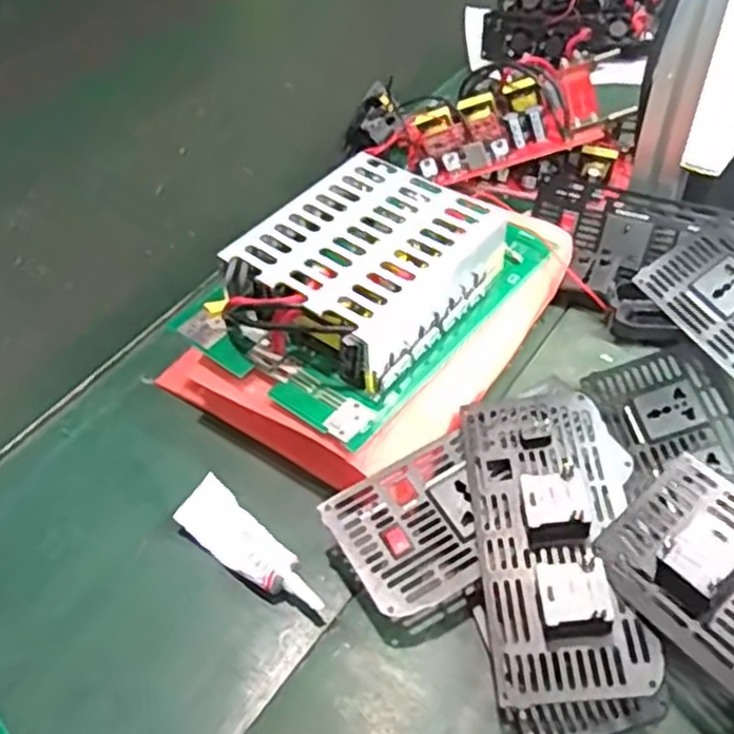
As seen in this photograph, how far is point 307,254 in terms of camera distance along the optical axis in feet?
1.737

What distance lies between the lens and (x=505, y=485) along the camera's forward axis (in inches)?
18.59

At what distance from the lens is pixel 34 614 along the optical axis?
47.7cm

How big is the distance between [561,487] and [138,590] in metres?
0.277

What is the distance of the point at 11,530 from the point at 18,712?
0.128 meters

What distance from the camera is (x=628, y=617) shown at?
414 mm

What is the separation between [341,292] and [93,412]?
0.749 ft

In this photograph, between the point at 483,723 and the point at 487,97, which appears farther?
the point at 487,97

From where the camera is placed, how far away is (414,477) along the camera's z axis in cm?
49.0

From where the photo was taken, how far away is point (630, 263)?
63.7 centimetres

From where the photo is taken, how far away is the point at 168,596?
484 millimetres

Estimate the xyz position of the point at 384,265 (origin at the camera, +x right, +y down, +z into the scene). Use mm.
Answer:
(12, -71, 521)

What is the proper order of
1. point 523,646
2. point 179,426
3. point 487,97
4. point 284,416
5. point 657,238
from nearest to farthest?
point 523,646, point 284,416, point 179,426, point 657,238, point 487,97

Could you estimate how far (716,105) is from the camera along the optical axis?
1.833 feet

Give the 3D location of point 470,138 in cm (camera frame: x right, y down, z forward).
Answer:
(9.8, -21.5, 70.6)

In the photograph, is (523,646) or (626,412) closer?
(523,646)

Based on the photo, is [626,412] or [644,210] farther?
[644,210]

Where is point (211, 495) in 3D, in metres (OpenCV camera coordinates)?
(-0.105, 0.086, 0.505)

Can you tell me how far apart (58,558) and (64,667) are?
0.258 ft

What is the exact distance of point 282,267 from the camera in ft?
1.705

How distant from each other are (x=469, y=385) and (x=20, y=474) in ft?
1.093

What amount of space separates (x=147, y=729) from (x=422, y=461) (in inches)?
8.95

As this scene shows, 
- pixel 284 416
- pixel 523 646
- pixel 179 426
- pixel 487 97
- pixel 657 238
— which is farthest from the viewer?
pixel 487 97
